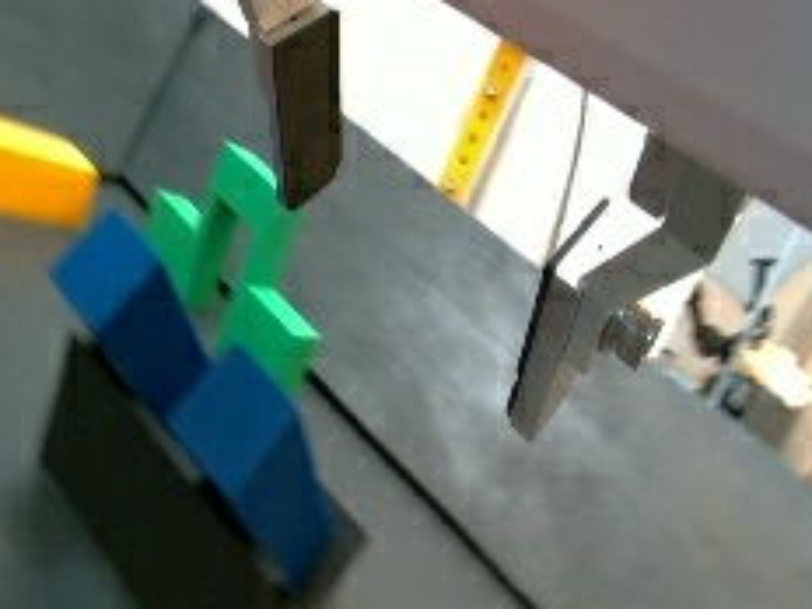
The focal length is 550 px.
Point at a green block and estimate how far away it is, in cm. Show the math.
Position in the image: (260, 320)
Edges: (230, 310), (310, 359)
Size in the image = sqrt((310 - 230)**2 + (359 - 310)**2) = 94 px
Actual size ~ 6.4 cm
Depth = focal length * actual size / size in the image = 550 * 6.4 / 94 = 37.4 cm
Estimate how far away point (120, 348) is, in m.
0.199
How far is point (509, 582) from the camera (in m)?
0.383
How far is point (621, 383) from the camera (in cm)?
44.2
